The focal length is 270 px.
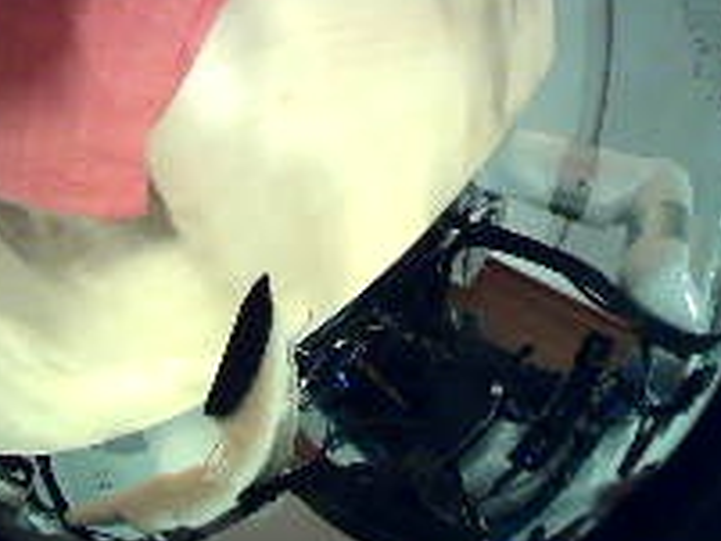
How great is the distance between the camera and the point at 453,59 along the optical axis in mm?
148

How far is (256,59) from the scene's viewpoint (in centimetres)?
6.7

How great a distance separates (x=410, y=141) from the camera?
15.8 cm

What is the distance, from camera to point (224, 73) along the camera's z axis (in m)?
0.063

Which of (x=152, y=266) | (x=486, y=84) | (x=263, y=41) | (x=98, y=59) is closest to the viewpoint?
(x=98, y=59)

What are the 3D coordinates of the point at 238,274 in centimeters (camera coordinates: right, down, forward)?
(-5.5, 0.5, 12.3)

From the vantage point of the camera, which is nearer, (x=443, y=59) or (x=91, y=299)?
(x=91, y=299)

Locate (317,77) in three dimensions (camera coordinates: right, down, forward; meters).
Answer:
(-0.015, -0.075, 0.088)

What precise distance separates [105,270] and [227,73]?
8.7cm

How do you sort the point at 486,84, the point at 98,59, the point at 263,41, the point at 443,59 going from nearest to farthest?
the point at 98,59, the point at 263,41, the point at 443,59, the point at 486,84

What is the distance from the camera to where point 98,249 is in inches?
2.80

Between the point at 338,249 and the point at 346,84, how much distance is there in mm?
94

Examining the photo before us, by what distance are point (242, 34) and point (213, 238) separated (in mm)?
80

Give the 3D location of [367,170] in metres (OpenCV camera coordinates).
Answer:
(0.005, -0.053, 0.143)

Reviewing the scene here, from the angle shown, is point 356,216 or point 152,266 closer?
point 152,266

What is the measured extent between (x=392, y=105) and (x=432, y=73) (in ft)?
0.143

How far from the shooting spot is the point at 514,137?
1.021 feet

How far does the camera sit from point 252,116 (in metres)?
0.080

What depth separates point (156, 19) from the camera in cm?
3.7

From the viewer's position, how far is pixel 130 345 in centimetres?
10.8

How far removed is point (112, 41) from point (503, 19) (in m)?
0.319

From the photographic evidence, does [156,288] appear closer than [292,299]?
Yes
